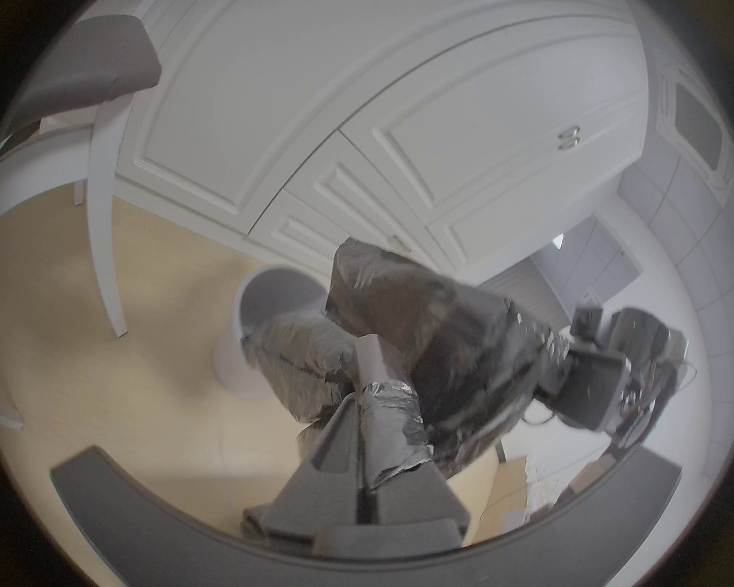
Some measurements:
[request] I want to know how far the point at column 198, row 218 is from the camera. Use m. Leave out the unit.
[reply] 0.403
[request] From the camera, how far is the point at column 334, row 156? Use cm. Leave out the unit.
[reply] 37.6
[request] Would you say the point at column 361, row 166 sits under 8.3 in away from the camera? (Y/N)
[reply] N
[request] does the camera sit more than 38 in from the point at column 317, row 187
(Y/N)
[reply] N
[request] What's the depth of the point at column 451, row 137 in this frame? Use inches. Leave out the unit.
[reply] 14.6
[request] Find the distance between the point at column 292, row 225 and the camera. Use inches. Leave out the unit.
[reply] 20.0
